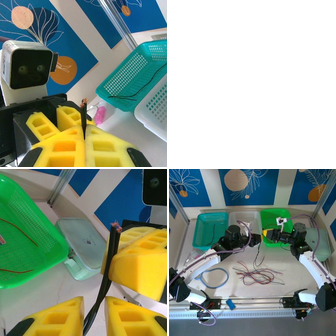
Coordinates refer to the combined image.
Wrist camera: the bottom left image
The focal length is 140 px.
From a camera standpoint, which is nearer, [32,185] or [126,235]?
[126,235]

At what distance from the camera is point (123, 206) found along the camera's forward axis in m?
0.595

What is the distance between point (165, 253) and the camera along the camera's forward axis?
75 millimetres

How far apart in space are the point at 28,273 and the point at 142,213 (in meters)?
0.492

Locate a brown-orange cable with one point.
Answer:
(19,228)

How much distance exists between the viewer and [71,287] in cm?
49.4

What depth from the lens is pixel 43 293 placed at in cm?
41.9

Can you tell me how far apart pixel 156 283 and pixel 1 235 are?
48.2 centimetres

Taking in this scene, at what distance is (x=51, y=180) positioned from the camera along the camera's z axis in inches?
26.61

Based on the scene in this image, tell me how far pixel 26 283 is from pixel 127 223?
1.175ft

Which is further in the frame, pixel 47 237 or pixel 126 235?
pixel 47 237

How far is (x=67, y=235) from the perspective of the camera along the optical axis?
1.660 ft

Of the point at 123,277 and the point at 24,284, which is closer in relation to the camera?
the point at 123,277

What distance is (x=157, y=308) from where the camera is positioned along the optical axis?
2.099 ft

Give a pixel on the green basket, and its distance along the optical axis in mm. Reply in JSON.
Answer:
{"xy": [49, 239], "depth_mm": 479}

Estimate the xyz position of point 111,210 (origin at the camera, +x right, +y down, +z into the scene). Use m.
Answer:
(0.132, -0.196, 0.627)

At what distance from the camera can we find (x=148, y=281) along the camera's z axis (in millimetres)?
79

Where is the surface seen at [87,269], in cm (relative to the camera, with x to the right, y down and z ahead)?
(1.6, 5.9, 47.7)

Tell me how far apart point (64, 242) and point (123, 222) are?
323mm
